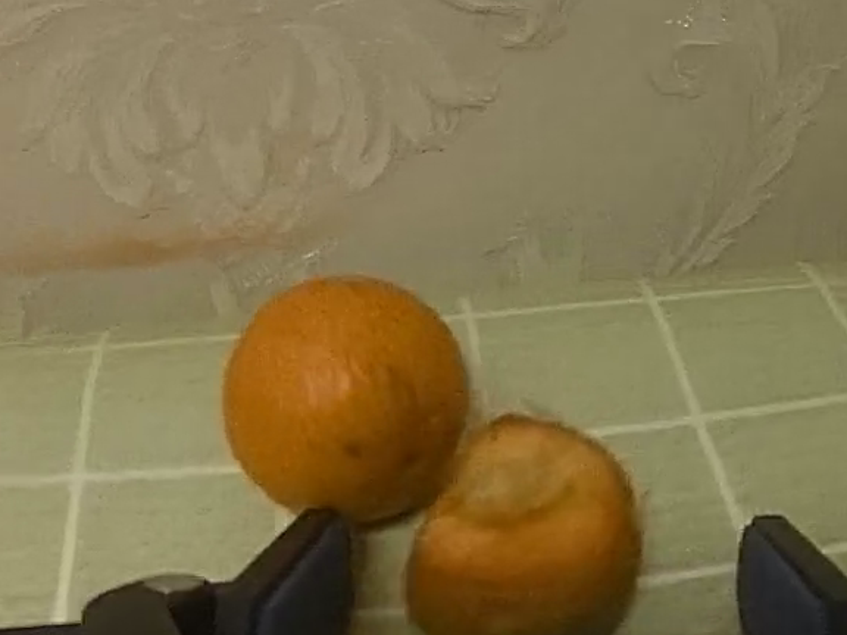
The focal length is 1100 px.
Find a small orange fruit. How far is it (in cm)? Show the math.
Position in the image: (347, 375)
Edge pixels: (223, 372), (464, 419)
Size in the image = √((464 − 223)² + (419 − 372)²) = 246 px
True size ≈ 3.6 cm
Distance = focal length × true size ÷ size in the image = 1100 × 3.6 ÷ 246 = 16.1 cm
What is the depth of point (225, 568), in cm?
16.5
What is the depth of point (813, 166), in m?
0.247
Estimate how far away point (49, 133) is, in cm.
20.6
